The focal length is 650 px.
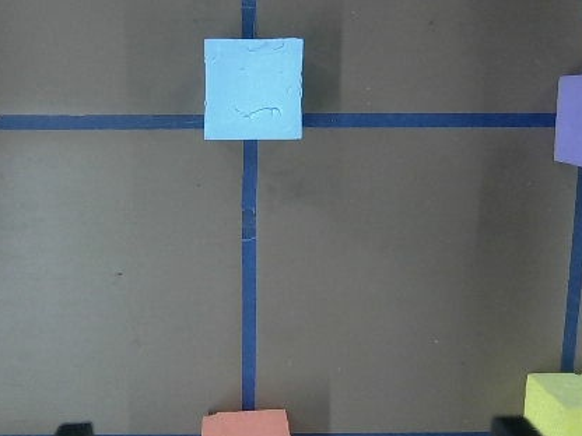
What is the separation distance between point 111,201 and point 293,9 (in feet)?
0.597

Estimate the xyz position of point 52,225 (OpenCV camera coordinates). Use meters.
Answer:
(-0.168, 0.006, 0.447)

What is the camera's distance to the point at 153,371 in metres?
0.473

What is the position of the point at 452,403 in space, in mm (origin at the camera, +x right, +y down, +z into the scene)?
(119, 137, 496)

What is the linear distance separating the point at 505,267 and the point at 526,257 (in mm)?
16

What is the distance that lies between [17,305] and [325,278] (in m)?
0.222

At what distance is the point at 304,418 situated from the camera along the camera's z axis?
489 mm

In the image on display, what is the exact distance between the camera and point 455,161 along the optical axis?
1.519ft

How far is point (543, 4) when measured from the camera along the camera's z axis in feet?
1.471

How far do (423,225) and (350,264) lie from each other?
5.8 cm

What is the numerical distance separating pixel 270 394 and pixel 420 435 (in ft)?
0.382

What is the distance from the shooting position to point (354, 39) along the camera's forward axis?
17.41 inches

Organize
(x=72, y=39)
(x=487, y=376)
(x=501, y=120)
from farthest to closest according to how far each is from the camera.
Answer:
1. (x=487, y=376)
2. (x=501, y=120)
3. (x=72, y=39)

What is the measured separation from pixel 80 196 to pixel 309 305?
18.1cm

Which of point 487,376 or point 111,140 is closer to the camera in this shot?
point 111,140

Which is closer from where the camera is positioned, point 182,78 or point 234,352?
point 182,78

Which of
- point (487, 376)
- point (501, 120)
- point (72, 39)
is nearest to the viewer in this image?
point (72, 39)

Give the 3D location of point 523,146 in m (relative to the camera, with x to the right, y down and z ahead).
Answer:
(0.161, -0.050, 0.465)

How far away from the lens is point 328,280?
471mm

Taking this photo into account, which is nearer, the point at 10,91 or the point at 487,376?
the point at 10,91

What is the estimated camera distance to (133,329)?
46.6cm

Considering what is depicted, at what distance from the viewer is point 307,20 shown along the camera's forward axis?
1.435 ft

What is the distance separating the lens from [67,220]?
44.8 cm
